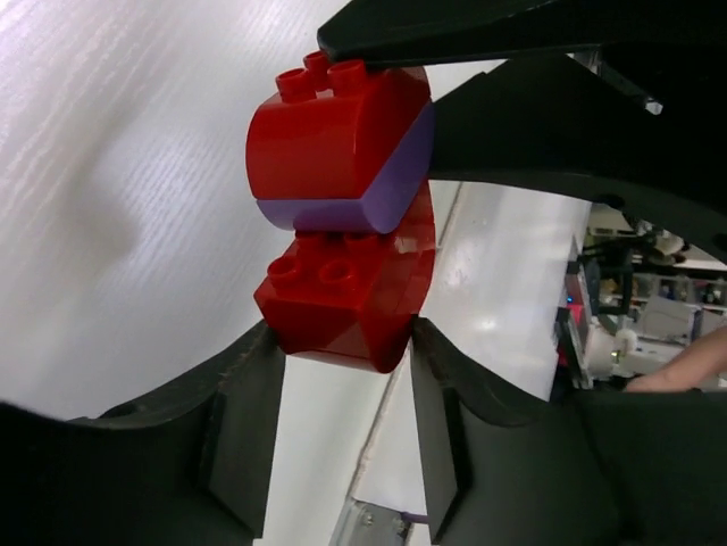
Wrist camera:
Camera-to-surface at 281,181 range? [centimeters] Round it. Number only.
11

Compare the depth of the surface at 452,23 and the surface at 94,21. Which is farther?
surface at 94,21

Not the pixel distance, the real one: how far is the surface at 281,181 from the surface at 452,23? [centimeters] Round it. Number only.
5

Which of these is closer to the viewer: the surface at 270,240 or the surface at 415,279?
surface at 415,279

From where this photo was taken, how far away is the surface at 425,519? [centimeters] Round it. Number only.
43

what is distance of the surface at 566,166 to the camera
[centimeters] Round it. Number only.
13

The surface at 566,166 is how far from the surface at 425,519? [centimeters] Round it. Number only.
40

